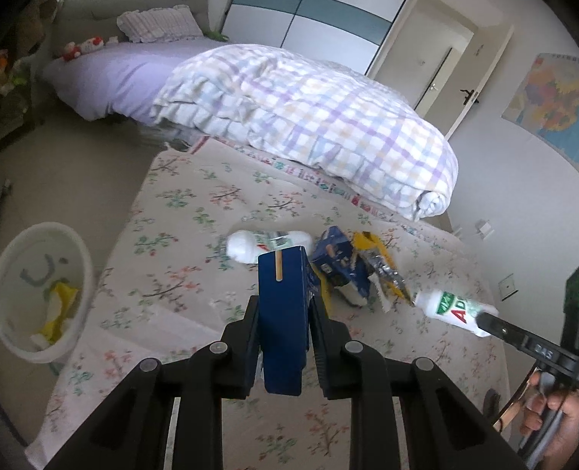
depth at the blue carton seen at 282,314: 9 centimetres.
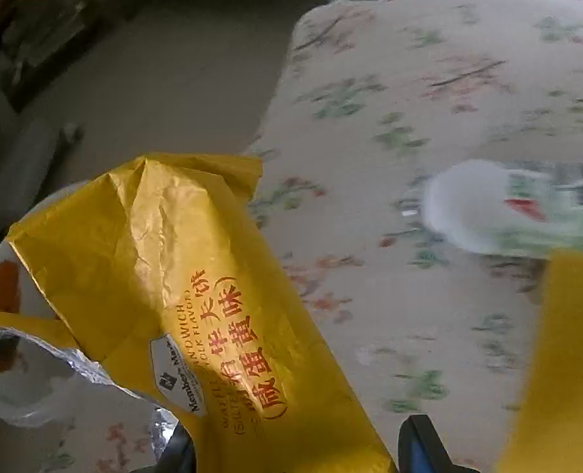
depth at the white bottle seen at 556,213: 16 centimetres.
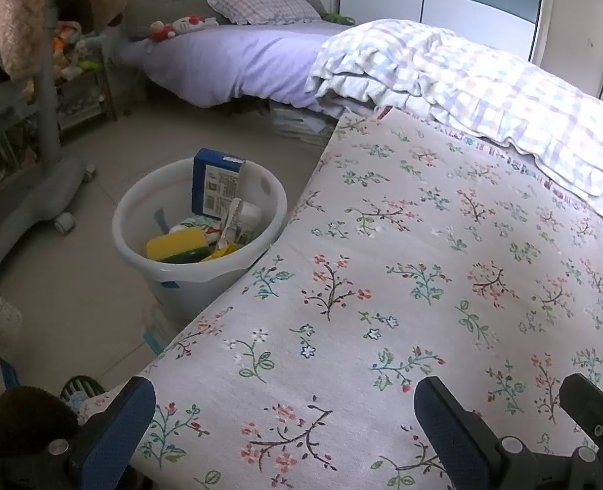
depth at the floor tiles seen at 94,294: 57 centimetres.
